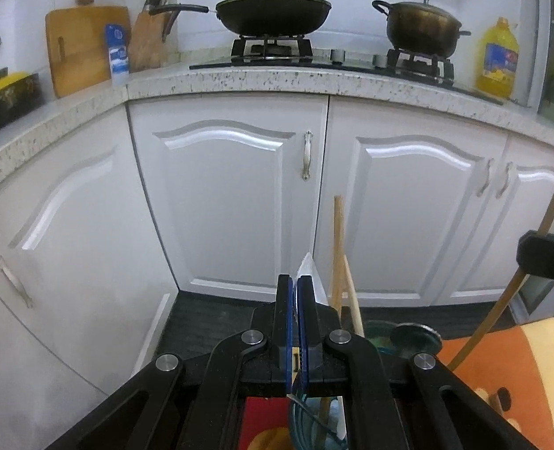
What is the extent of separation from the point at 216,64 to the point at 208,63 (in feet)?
0.115

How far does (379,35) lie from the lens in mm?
796

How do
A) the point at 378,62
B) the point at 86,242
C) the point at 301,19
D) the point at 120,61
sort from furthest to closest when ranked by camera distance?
the point at 120,61
the point at 301,19
the point at 378,62
the point at 86,242

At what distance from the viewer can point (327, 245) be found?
27.88 inches

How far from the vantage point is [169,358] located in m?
0.067

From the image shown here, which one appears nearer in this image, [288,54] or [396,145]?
[396,145]

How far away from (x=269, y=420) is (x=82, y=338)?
0.428m

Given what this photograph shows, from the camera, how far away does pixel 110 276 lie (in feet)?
1.753

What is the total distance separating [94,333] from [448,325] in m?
1.087

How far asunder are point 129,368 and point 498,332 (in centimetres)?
81.6

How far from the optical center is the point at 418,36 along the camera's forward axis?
1.755 ft

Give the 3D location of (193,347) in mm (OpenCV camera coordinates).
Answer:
(-276, 399, 797)

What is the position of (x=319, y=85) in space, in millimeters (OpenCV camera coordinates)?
(73, -252, 442)

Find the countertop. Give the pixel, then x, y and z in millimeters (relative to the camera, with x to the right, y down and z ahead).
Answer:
[252,83], at (-48, -260, 453)

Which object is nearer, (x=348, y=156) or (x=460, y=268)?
(x=348, y=156)

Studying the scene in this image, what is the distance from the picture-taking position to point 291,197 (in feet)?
2.058

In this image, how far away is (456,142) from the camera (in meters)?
0.483

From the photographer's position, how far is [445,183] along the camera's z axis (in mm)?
546
